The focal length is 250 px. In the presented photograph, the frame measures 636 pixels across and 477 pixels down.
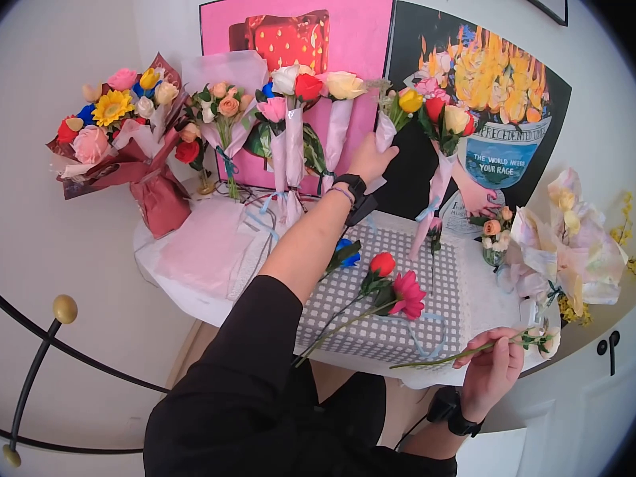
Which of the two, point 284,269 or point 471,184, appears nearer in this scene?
point 284,269

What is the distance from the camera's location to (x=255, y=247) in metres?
0.567

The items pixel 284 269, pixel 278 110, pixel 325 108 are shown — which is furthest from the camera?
pixel 325 108

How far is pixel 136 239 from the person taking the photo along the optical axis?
561mm

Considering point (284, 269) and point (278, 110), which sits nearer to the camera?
point (284, 269)

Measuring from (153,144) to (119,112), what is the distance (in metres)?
0.115

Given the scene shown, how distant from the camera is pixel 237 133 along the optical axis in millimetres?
548

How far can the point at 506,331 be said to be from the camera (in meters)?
0.189

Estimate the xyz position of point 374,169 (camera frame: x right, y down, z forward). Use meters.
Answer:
(0.103, -0.125, 0.422)

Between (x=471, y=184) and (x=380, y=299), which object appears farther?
(x=471, y=184)

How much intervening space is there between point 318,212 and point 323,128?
29.8 cm

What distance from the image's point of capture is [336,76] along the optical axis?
371 millimetres

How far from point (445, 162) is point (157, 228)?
28.61 inches

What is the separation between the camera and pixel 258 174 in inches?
27.14

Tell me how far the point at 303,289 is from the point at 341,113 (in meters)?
0.355

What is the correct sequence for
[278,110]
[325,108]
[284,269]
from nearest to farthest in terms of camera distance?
[284,269] < [278,110] < [325,108]

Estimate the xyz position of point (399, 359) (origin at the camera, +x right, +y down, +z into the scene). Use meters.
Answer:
(0.185, 0.265, 0.471)

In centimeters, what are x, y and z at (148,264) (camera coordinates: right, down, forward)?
(-43.3, 6.3, 51.5)

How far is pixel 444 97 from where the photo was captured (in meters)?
0.409

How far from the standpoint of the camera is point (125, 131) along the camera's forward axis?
0.310 m

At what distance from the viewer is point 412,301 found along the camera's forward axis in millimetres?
441

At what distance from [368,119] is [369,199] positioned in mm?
214

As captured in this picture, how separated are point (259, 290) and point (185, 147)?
1.512ft
